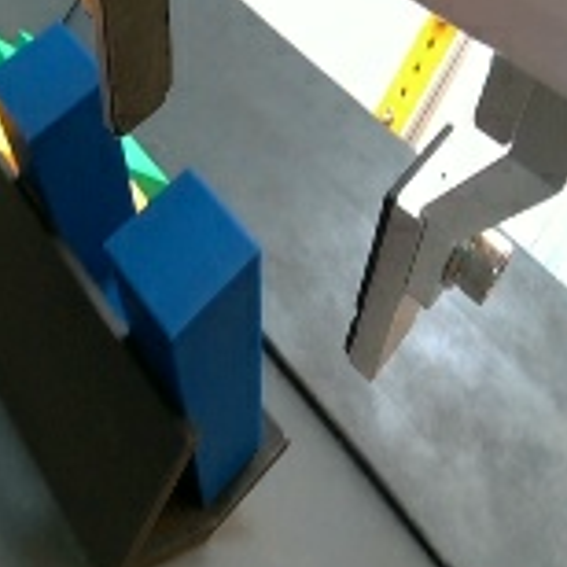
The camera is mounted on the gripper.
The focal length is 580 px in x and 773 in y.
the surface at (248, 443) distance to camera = 22.1 cm.
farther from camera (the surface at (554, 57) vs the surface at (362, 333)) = The surface at (362, 333).
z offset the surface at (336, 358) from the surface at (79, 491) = 23.3 cm.
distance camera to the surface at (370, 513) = 34.1 cm.
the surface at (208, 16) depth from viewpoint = 57.5 cm.
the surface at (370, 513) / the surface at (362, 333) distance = 23.9 cm.
